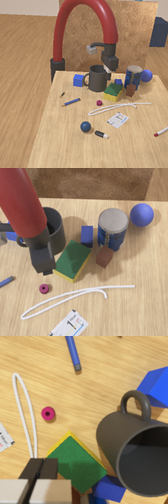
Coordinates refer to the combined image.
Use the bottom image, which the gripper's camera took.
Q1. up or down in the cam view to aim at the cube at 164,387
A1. up

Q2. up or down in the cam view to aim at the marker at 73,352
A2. up

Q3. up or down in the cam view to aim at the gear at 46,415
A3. up

